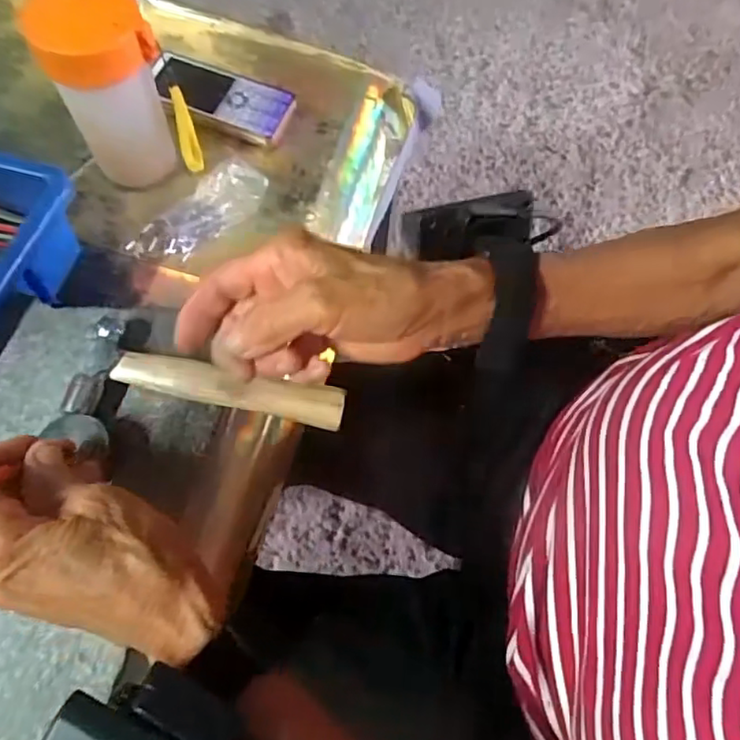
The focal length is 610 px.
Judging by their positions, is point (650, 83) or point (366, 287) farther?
point (650, 83)

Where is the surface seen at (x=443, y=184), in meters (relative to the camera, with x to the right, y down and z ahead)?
(0.141, -0.359, 1.160)

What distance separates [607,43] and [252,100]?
1225mm

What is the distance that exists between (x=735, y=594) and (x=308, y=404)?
215 mm

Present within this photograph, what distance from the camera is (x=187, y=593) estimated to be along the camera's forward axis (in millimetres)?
234

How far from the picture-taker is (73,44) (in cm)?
35.8

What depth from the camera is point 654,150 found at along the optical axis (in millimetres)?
1247

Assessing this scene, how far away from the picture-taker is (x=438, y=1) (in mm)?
1387

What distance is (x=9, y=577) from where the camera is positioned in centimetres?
22.2

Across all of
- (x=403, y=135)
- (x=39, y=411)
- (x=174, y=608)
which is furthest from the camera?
(x=403, y=135)

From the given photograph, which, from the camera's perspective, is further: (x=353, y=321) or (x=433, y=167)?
(x=433, y=167)

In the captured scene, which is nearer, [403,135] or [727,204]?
[403,135]

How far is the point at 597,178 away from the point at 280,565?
0.940 meters

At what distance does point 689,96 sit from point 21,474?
1.495 meters

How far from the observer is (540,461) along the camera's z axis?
373 mm

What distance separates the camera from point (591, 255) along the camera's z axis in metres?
0.303

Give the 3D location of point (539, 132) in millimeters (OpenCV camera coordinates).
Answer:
(352, -496, 1246)

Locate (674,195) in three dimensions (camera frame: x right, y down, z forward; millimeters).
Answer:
(604, -348, 1187)

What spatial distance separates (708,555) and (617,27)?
1.543 m

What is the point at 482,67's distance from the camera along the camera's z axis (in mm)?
1316

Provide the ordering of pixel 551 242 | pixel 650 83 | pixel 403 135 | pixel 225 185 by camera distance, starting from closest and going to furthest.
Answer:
pixel 225 185
pixel 403 135
pixel 551 242
pixel 650 83

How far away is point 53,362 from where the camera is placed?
0.355 metres

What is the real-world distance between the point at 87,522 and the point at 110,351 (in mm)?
131
